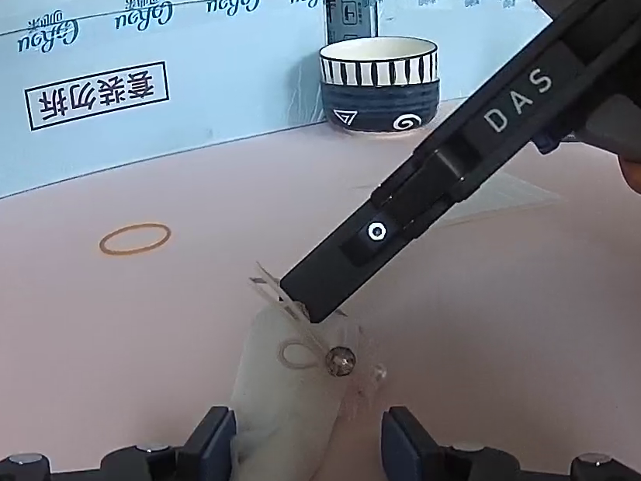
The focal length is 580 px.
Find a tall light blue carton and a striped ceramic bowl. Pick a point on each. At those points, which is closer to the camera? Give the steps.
Tall light blue carton: at (18, 33), depth ≈ 41.0 cm
Striped ceramic bowl: at (380, 85), depth ≈ 48.6 cm
Depths: 41.0 < 48.6
Closer: tall light blue carton
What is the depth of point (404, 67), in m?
0.480
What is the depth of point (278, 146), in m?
0.518
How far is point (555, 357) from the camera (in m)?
0.204
